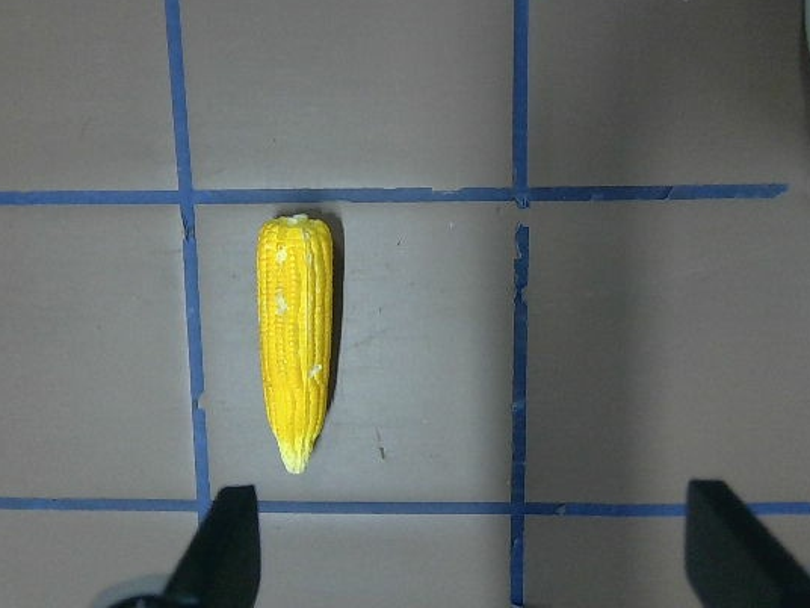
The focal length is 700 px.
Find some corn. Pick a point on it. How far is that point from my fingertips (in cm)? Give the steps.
Where the fingertips would meet: at (466, 499), depth ≈ 16.0 cm
Corn: at (295, 256), depth ≈ 46.6 cm
Ahead = object depth - fingertip depth = 46.6 - 16.0 = 30.6 cm
Right of the fingertips ≈ -9.0 cm
Down from the fingertips ≈ -5.2 cm
Distance = √(ahead² + right² + down²) = √(30.6² + (-9.0)² + (-5.2)²) = 32.3 cm
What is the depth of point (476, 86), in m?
0.488
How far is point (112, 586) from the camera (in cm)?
56.2
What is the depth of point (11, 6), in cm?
49.0
